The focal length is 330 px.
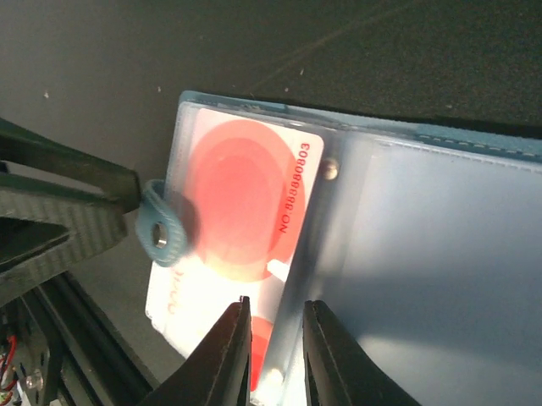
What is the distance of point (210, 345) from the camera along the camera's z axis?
0.226ft

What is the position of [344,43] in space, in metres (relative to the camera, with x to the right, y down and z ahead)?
(0.023, -0.048, 0.099)

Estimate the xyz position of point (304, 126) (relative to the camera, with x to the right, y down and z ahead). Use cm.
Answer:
(1.1, -2.3, 9.9)

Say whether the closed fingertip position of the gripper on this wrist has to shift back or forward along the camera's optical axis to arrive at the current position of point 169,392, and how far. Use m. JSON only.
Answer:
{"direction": "back", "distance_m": 0.041}

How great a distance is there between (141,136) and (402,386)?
155 millimetres

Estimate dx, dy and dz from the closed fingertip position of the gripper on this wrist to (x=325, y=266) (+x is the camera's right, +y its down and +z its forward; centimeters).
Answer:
(1.5, -1.4, 0.5)

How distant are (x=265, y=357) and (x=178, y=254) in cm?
4.6

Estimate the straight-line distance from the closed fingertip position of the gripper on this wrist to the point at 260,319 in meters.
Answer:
0.011

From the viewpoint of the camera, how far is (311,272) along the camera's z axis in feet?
0.335

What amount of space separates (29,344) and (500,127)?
12.88 inches

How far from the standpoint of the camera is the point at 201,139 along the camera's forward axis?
120 mm

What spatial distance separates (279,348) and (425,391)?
4.2cm

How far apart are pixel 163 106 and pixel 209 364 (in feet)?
0.423

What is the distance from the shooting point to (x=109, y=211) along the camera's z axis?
10.6 cm

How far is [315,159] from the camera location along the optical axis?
9.3 centimetres

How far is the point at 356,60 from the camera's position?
0.317ft

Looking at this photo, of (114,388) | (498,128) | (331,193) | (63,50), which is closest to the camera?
(498,128)

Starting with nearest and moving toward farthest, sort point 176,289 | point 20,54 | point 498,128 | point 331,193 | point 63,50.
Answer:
1. point 498,128
2. point 331,193
3. point 176,289
4. point 63,50
5. point 20,54

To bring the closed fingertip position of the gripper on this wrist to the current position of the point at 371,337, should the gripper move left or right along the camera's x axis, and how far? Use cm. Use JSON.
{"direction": "right", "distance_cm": 2.6}

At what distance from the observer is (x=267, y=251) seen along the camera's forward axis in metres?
0.102

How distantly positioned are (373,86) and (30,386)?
12.57 inches

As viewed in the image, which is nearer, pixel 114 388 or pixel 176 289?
pixel 176 289

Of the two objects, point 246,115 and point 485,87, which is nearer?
point 485,87

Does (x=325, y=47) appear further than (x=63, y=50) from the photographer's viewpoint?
No

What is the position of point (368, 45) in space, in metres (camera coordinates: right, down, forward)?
(0.029, -0.046, 0.094)

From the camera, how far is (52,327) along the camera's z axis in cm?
24.3

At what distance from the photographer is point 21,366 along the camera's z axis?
0.271 metres
